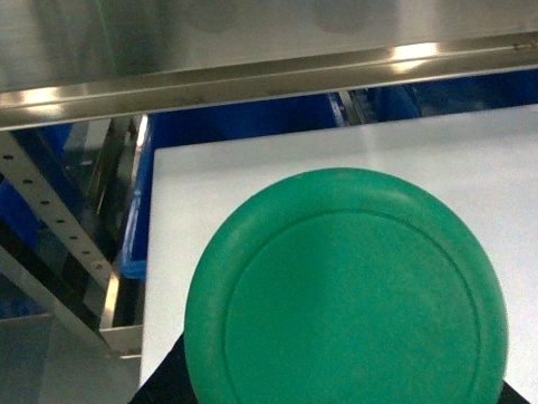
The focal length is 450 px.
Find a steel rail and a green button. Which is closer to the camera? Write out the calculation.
Steel rail: pixel (240, 19), depth ≈ 26.3 cm
Green button: pixel (347, 303), depth ≈ 6.4 cm
Depths: 6.4 < 26.3
Closer: green button
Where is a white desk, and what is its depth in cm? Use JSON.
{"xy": [529, 185], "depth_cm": 36.5}
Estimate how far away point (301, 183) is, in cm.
6.3
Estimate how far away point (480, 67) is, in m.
0.314
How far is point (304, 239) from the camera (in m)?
0.063
